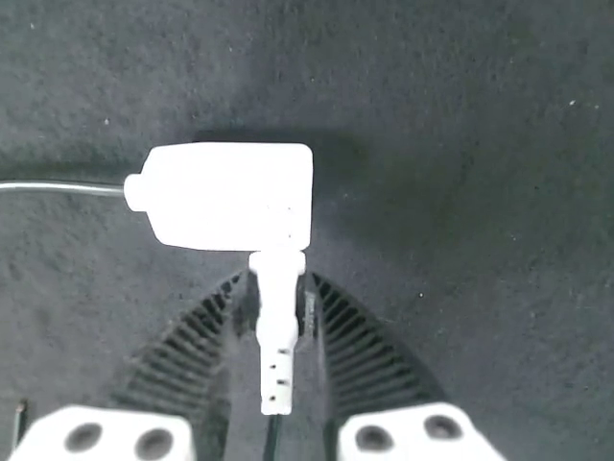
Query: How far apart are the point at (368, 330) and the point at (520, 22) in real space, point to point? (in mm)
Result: I'd say 85 millimeters.
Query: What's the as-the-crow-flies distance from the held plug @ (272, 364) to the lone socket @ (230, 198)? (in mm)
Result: About 47 millimeters, straight-line.
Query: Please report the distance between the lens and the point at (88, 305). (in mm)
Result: I'd estimate 151 millimeters.
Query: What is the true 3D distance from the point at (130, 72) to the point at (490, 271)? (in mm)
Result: My estimate is 121 millimeters.
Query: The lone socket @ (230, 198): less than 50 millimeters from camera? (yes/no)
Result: No.
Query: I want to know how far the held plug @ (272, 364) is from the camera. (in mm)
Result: Its depth is about 120 millimeters.
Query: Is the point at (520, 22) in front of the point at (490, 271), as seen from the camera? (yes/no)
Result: Yes.
